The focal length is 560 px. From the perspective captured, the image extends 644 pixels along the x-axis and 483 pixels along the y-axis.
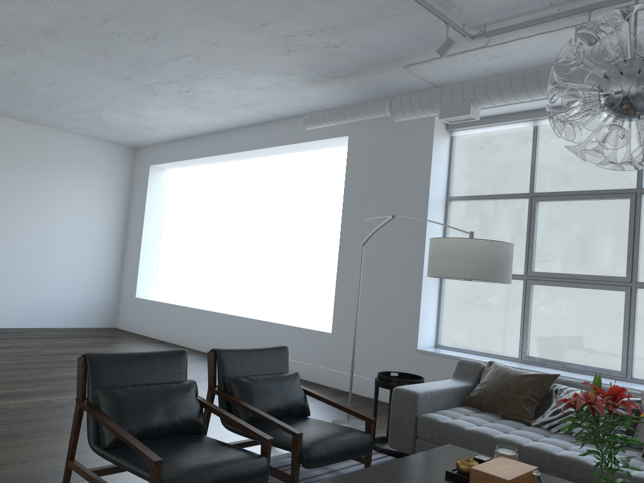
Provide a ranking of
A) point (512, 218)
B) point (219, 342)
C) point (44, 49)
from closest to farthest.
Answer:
point (44, 49) < point (219, 342) < point (512, 218)

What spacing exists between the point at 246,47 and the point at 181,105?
7.63 ft

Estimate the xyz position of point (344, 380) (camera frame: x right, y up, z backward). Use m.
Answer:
(0.25, -1.52, -6.09)

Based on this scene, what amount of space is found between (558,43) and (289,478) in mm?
3789

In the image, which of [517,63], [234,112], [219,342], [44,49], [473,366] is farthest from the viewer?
[219,342]

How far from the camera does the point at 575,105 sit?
1.86 meters

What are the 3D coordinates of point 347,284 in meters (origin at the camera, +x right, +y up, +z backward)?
(0.28, -0.48, -6.24)

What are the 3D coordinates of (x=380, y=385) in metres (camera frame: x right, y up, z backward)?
(0.43, -1.04, -4.04)

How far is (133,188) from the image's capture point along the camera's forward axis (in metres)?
9.98

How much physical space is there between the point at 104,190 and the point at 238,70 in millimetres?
5061

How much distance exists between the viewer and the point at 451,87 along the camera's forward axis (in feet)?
15.6

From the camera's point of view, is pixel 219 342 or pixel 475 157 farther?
pixel 475 157

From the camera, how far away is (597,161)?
6.37ft

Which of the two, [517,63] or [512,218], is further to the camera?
[512,218]

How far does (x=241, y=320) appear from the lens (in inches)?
294

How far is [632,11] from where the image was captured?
1.77 m

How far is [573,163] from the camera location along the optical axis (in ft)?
59.2

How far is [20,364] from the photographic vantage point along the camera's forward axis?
19.6 ft

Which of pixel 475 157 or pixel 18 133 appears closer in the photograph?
pixel 18 133

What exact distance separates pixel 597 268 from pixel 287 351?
53.4 feet

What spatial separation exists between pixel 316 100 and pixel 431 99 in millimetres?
1888

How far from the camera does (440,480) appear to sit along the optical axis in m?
2.36

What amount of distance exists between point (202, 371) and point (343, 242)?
2.22 m
